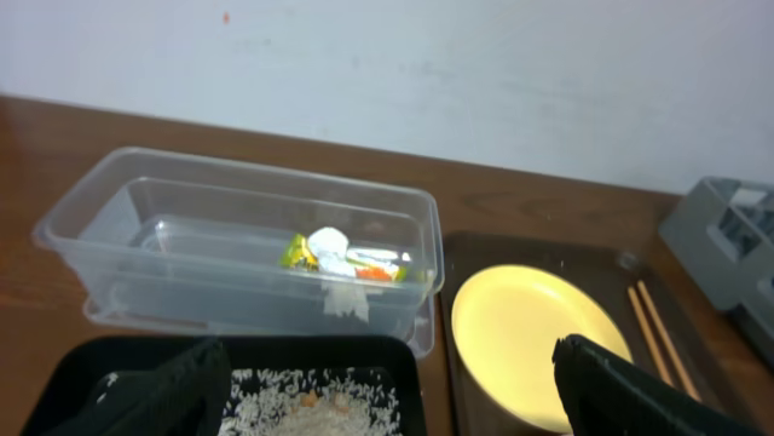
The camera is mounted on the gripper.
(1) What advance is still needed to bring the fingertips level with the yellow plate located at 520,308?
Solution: 27.6 centimetres
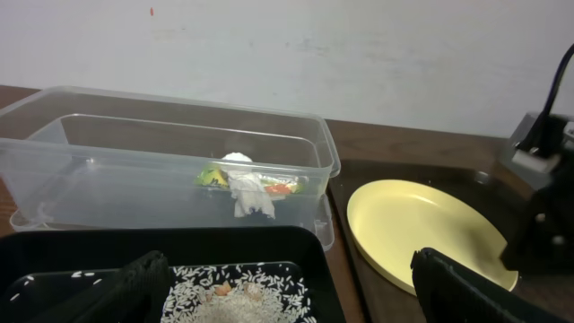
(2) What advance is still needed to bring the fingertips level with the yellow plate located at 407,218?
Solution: 22.9 centimetres
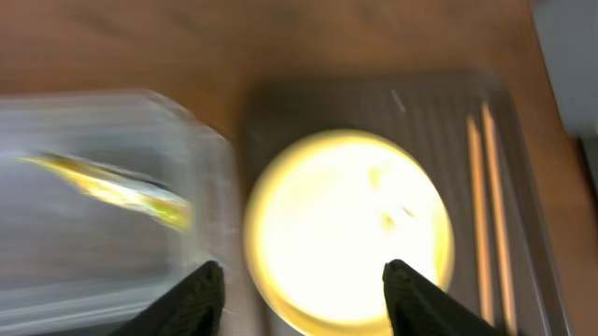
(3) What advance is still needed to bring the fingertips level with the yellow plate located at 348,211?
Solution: 17.6 centimetres
